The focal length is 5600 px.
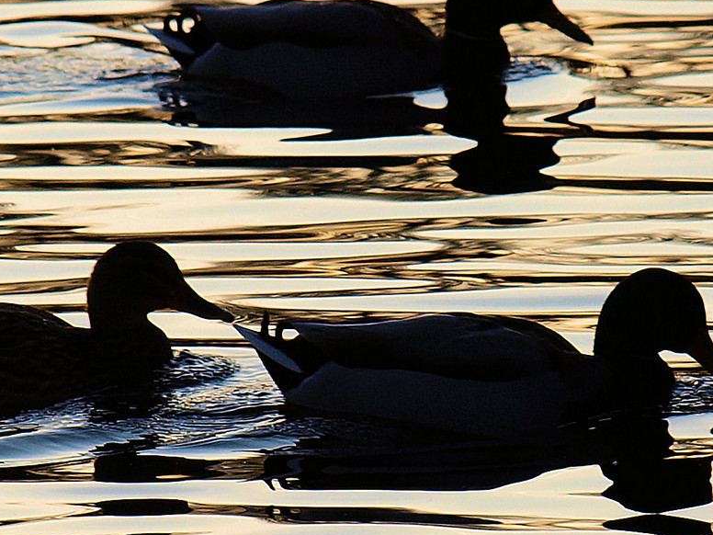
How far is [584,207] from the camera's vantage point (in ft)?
75.9

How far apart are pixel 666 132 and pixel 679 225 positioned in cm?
363

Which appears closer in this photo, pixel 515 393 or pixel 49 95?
pixel 515 393

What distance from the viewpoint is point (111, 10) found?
1246 inches

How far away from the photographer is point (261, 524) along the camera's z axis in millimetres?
15617

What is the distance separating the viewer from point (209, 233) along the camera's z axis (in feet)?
73.6

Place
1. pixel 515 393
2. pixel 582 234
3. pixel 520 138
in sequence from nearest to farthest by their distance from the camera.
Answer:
pixel 515 393 < pixel 582 234 < pixel 520 138

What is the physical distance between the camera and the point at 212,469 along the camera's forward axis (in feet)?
55.5

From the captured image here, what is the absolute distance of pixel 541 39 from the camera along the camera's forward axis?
34.0m

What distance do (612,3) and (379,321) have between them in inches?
557

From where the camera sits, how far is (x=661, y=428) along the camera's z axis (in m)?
18.0

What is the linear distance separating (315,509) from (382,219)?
6.95 m

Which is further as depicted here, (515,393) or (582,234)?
(582,234)

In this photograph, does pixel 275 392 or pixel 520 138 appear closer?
pixel 275 392

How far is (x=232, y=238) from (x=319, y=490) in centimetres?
591

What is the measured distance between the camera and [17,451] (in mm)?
17323

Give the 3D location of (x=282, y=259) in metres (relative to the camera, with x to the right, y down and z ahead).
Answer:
(-0.28, -0.03, 21.35)

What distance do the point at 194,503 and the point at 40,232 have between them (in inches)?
259

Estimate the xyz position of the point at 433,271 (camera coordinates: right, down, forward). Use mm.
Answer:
(287, 15, 20953)

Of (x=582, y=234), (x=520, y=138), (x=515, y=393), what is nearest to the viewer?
(x=515, y=393)

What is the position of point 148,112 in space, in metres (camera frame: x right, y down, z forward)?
(-1.04, -0.78, 28.06)

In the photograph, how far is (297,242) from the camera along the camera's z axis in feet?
72.0

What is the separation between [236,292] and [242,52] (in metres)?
9.04
